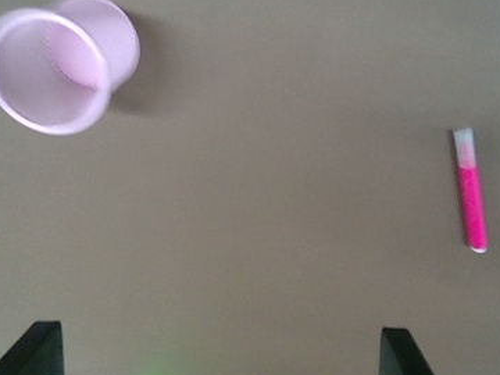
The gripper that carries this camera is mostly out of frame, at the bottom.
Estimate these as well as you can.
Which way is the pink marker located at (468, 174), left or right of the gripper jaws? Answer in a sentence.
The side of the gripper that the pink marker located at (468, 174) is on is the right.
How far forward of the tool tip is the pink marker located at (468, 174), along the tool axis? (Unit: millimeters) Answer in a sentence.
The approach depth from the fingertips to the pink marker located at (468, 174) is about 332 mm.
